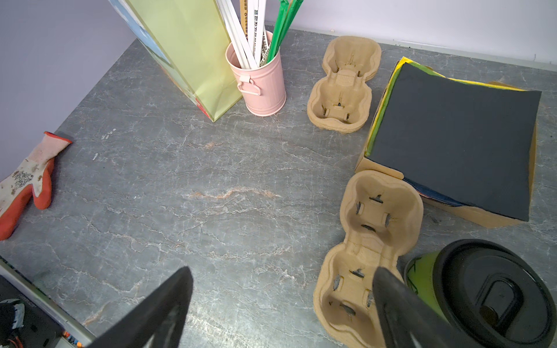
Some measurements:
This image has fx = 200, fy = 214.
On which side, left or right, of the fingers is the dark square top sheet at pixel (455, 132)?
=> Right.
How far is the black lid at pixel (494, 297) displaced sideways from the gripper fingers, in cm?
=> Right: 18.8 cm.
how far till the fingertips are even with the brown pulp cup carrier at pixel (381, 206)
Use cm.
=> 19.6 cm.
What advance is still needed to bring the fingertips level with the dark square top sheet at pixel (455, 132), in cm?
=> 22.9 cm.
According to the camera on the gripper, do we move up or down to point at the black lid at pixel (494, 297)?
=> Down.
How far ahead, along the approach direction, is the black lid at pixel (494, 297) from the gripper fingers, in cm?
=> 4.1 cm.
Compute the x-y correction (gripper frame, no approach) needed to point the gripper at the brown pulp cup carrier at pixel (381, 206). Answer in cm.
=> Right: 16.7 cm, then down: 10.9 cm.
